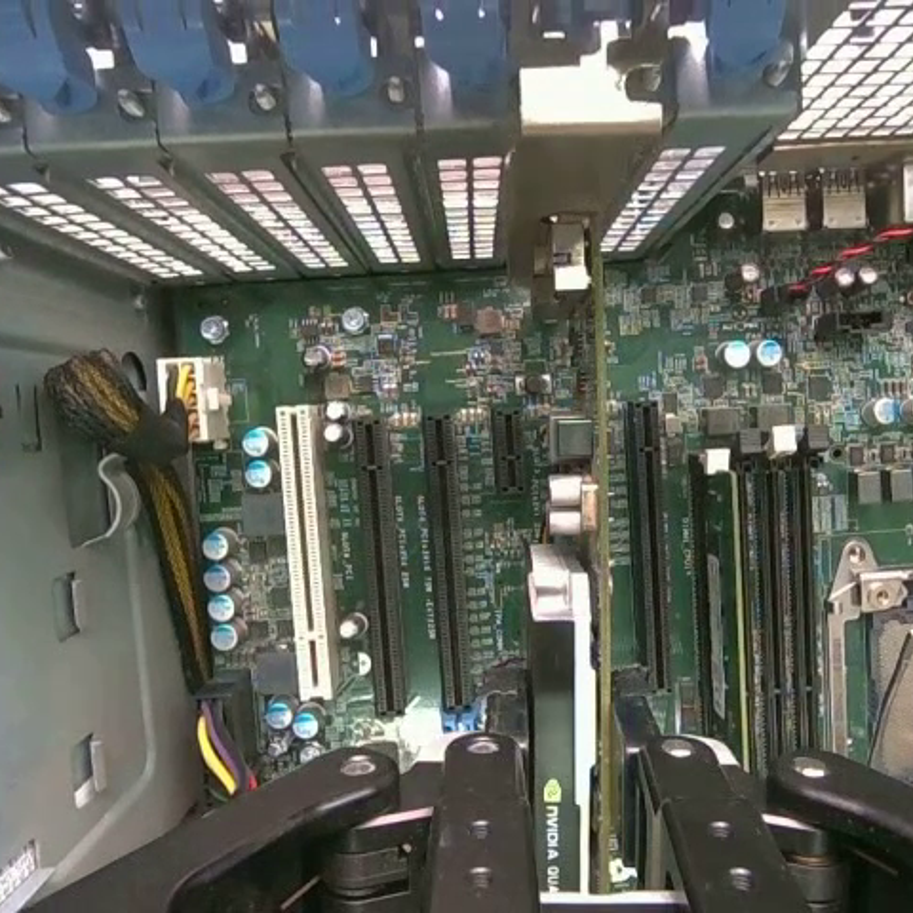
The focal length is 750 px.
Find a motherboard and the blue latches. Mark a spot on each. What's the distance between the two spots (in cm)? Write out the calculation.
Motherboard: at (485, 362), depth: about 22.7 cm
Blue latches: at (162, 42), depth: about 10.2 cm
Offset in the image plane: about 4.7 cm
Depth offset = 22.7 - 10.2 = 12.5 cm
Total distance = sqrt(offset in the image plane^2 + depth offset^2) = sqrt(4.7^2 + 12.5^2) = 13.4 cm
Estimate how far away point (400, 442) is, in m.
0.23
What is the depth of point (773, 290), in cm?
22.1
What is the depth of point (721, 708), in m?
0.23
